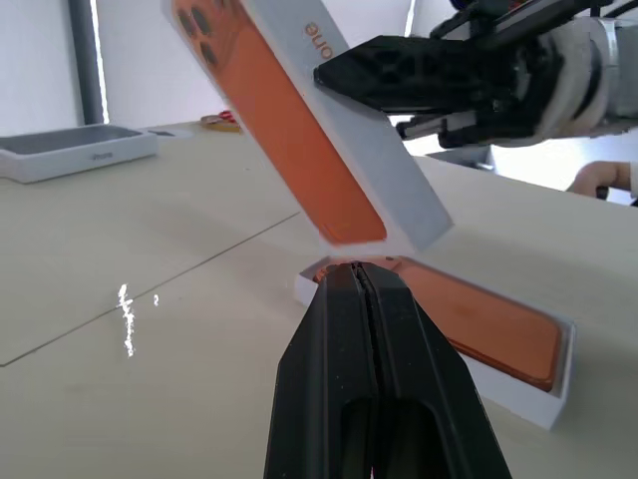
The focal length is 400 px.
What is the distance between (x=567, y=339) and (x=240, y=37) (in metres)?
0.26

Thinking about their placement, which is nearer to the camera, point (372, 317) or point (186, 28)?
point (372, 317)

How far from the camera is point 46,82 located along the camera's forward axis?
0.82 m

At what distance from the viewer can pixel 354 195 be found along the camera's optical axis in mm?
189

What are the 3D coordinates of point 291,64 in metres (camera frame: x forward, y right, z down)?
(0.167, -0.012, -0.075)

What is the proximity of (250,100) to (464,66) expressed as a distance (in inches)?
3.96

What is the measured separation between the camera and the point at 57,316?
245mm

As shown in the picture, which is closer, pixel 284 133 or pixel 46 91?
pixel 284 133

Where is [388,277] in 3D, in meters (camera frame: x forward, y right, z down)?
(0.084, 0.015, 0.008)

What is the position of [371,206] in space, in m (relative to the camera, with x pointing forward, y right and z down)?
(0.187, 0.024, -0.016)

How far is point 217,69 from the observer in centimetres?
19.7

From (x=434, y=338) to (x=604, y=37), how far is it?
201 millimetres

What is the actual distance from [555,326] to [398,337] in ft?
0.80

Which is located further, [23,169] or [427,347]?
[23,169]

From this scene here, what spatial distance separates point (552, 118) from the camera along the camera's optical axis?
0.616 ft

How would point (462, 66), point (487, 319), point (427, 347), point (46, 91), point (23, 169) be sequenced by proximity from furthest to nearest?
1. point (46, 91)
2. point (23, 169)
3. point (487, 319)
4. point (462, 66)
5. point (427, 347)

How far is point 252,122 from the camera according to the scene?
0.658ft

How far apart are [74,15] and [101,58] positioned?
0.09 metres

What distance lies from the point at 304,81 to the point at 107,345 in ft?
0.61

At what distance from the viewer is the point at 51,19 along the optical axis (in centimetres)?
80.1

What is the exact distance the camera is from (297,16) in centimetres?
16.8

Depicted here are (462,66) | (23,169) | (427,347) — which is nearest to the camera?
(427,347)

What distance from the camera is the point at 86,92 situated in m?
0.87
